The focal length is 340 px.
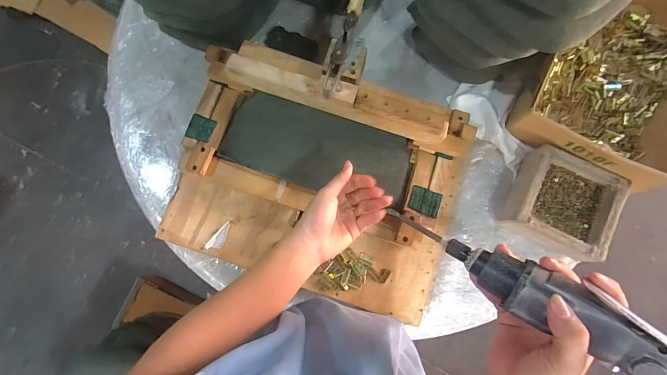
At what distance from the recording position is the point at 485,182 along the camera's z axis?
692 mm

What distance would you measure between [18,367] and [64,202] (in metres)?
0.74

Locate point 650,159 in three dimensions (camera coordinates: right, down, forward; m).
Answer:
(0.679, -0.061, 0.718)

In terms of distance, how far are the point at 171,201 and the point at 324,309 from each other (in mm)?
411

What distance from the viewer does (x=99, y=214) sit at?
1.53 meters

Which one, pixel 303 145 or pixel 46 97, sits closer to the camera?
pixel 303 145

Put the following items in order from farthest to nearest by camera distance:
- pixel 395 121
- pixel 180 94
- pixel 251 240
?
pixel 180 94 > pixel 251 240 > pixel 395 121

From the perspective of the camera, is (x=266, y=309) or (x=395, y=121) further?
(x=395, y=121)

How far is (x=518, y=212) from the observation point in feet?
2.03

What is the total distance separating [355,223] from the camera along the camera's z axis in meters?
0.49

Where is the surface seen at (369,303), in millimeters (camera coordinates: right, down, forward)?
(68, 223, 640)

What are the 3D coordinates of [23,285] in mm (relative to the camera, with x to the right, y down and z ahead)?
(-1359, 431, 1470)

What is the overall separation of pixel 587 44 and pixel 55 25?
203.8 cm

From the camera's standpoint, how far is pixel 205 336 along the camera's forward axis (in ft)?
1.19

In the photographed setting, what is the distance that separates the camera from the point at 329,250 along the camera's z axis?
1.507 feet

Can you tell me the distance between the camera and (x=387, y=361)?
352 mm

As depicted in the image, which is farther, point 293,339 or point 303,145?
point 303,145

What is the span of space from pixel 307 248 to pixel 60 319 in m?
1.69

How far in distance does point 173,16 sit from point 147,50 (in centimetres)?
15.6

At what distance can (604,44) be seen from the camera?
2.452ft

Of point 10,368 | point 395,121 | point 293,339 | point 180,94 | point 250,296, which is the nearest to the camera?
point 293,339

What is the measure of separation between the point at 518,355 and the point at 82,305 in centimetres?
181.6

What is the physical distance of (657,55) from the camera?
737mm
